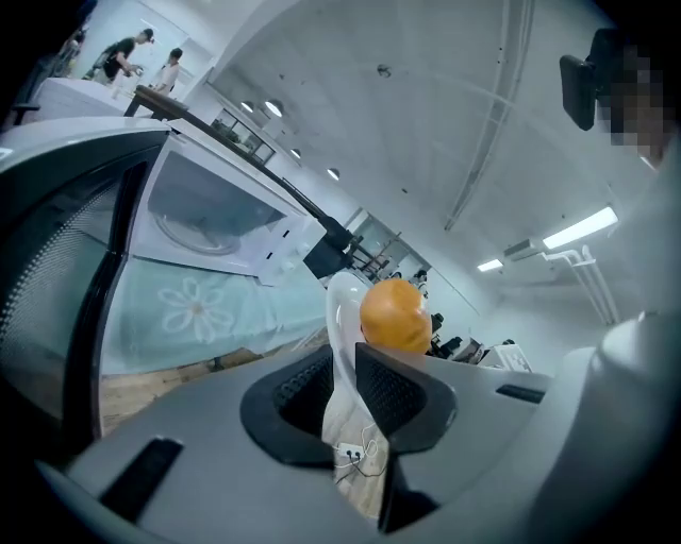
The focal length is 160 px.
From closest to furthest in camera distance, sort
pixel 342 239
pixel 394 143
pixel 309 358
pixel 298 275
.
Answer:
pixel 309 358
pixel 298 275
pixel 342 239
pixel 394 143

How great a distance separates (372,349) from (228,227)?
51.8 centimetres

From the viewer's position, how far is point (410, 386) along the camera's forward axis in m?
0.062

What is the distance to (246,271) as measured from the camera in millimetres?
408

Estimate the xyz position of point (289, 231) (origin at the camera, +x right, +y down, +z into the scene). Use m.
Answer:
(-0.139, -0.100, 0.406)

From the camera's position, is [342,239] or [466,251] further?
[466,251]

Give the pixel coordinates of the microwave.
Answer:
(219,213)

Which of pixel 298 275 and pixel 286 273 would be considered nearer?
pixel 286 273

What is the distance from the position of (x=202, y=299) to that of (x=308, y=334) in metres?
0.389

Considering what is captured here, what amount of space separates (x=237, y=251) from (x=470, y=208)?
14.219 ft

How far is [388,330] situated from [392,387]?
6.0 centimetres

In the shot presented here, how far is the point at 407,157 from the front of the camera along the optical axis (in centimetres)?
313.0

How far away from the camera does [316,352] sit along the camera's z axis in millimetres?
94

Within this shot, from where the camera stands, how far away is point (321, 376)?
89 mm

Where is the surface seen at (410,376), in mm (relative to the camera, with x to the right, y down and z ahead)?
(32, 51, 65)

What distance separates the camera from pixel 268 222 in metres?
0.393

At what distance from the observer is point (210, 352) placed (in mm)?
236

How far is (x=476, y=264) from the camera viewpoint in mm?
4159
